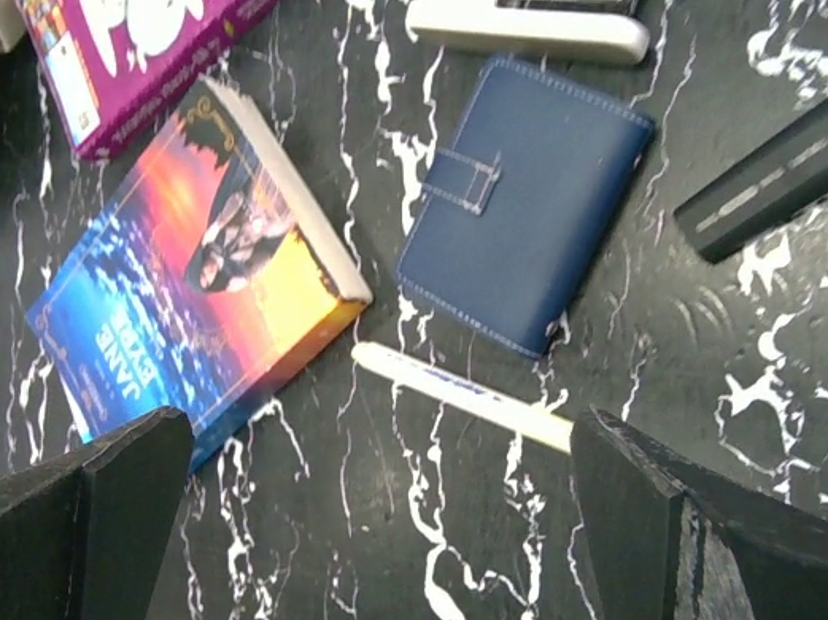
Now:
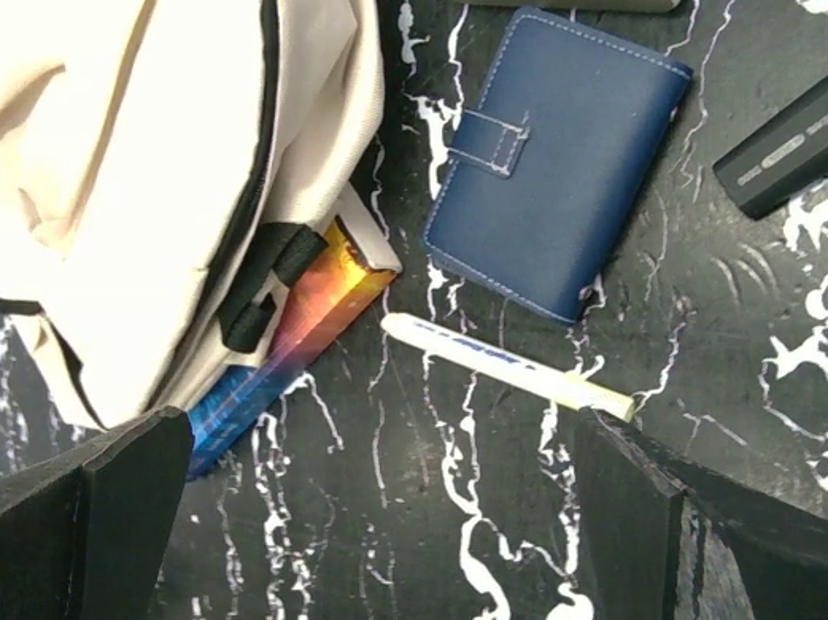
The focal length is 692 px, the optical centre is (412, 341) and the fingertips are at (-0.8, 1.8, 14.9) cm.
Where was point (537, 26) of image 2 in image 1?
[510, 72]
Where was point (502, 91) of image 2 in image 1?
[476, 132]
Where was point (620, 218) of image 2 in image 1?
[586, 258]
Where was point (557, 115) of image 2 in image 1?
[527, 157]
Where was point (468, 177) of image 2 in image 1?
[441, 212]
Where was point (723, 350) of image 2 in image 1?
[682, 387]
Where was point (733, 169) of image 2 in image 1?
[692, 215]
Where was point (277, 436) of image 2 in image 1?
[243, 462]
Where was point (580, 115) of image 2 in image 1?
[550, 158]
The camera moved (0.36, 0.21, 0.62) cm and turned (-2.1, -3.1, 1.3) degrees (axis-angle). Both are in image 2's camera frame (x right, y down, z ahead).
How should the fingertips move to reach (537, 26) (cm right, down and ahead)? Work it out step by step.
Match in image 1: (510, 72)
Lens distortion: small, but the point shifts too little to triangulate reliably
Depth by eye ~ 26.3 cm
Right of the camera = (x - centre x) * depth / focal length = (537 - 412) * 26.3 / 692 = 4.8 cm
Down from the camera = (y - centre y) * depth / focal length = (26 - 341) * 26.3 / 692 = -12.0 cm
Offset = (right, down, depth) - fingertips = (4.8, -12.0, 26.3) - (-0.8, 1.8, 14.9) = (5.6, -13.8, 11.4) cm
Would closing now pinch that exact spot? no
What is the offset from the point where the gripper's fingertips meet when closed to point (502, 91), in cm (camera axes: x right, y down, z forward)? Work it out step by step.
Match in image 1: (476, 132)
Lens distortion: small, but the point shifts too little to triangulate reliably
Depth by eye ~ 27.2 cm
Right of the camera = (x - centre x) * depth / focal length = (502 - 412) * 27.2 / 692 = 3.5 cm
Down from the camera = (y - centre y) * depth / focal length = (91 - 341) * 27.2 / 692 = -9.8 cm
Offset = (right, down, depth) - fingertips = (3.5, -9.8, 27.2) - (-0.8, 1.8, 14.9) = (4.3, -11.6, 12.3) cm
Would closing now pinch that exact spot? no
